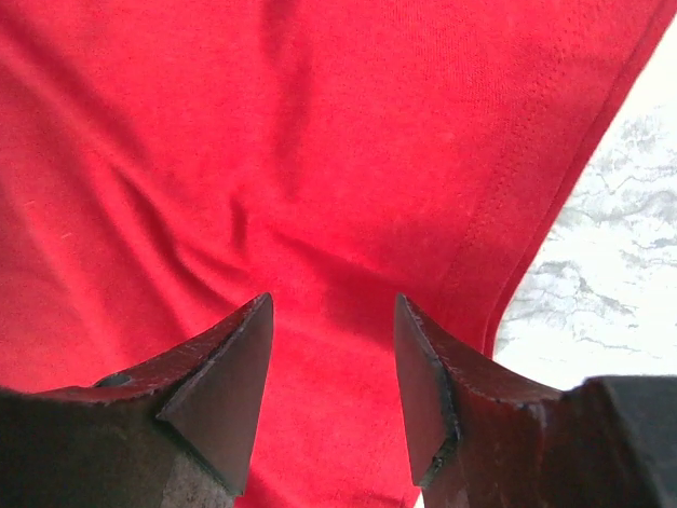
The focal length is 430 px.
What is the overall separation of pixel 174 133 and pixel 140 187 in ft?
0.102

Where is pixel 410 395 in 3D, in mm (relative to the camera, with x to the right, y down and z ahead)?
(18, 35, 106)

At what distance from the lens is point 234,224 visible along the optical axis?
0.639 ft

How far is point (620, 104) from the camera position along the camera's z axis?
15.1 cm

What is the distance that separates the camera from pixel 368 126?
0.170 metres

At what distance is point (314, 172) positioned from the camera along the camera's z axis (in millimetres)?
180

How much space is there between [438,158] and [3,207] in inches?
8.32

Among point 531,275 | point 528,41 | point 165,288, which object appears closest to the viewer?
point 528,41

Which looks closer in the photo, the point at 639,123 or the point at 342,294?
the point at 639,123

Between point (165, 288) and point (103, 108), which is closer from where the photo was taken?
point (103, 108)

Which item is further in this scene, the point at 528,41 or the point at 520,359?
the point at 520,359

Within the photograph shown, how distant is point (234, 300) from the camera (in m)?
0.207

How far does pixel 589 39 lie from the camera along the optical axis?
0.147 metres

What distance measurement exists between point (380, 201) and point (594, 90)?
89mm

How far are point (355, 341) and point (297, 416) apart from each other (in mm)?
54

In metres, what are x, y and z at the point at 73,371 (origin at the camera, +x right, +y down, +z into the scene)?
(-0.151, 0.067, 0.242)

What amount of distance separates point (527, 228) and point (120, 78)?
18.3 centimetres

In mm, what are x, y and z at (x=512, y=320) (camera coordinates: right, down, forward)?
(78, 30, 188)

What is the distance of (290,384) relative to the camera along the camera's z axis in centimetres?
21.4

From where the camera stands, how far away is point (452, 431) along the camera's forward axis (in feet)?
0.214

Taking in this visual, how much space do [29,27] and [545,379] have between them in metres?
0.275

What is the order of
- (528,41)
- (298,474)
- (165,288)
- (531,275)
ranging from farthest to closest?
(298,474)
(165,288)
(531,275)
(528,41)

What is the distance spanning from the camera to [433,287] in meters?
0.188
